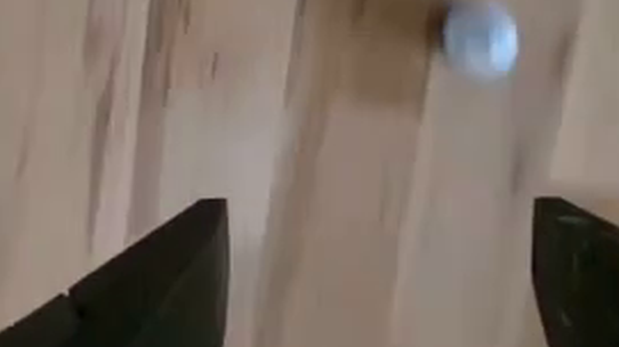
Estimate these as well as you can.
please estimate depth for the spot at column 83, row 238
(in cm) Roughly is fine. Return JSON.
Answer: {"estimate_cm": 24}
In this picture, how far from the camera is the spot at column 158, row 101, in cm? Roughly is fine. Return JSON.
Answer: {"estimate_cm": 23}
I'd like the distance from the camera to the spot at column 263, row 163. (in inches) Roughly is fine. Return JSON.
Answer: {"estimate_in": 9}
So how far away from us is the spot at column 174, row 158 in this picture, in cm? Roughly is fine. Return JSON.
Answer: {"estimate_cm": 23}
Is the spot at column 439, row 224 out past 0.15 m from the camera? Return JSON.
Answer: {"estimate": true}
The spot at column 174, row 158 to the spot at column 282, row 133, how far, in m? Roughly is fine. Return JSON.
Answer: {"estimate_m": 0.03}
